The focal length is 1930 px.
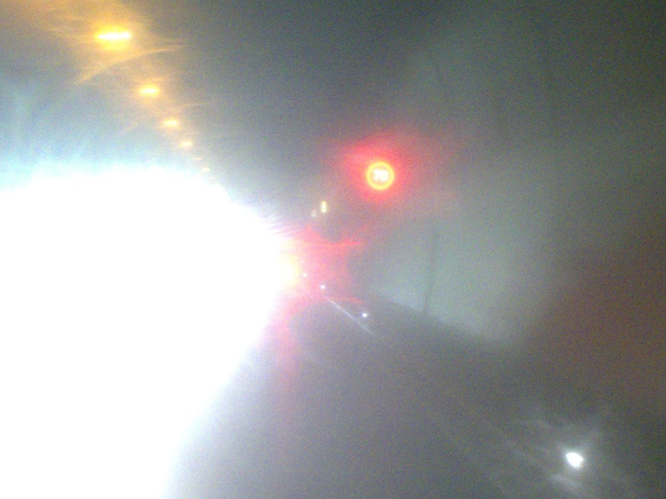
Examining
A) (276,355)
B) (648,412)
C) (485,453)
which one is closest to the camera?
(485,453)

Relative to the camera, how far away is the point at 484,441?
1438 centimetres

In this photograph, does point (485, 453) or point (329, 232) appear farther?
point (329, 232)

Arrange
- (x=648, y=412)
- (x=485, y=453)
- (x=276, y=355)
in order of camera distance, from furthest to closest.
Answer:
(x=276, y=355) → (x=648, y=412) → (x=485, y=453)

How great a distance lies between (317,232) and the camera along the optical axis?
1376 inches

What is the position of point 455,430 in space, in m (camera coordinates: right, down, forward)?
(0.99, 1.46, 15.72)

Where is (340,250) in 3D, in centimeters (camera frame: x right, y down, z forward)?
(13, 2, 3488)

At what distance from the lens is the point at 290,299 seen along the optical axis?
115 ft

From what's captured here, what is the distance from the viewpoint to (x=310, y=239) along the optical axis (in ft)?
115

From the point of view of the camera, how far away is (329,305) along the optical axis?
34.9 m

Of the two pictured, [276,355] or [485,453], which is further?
[276,355]

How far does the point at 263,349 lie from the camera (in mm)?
34942

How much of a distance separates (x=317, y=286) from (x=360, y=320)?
3.24 feet

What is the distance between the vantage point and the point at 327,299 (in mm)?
34774

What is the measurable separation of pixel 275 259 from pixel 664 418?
2048cm

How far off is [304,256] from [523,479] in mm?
22665

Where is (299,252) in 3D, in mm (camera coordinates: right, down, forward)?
(-608, 59, 34939)

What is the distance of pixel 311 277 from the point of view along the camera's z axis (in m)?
34.8

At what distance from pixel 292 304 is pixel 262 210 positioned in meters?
1.79

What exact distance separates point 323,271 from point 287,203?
139 centimetres

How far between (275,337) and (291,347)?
1.14 ft

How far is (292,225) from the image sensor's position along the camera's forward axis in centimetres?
3502
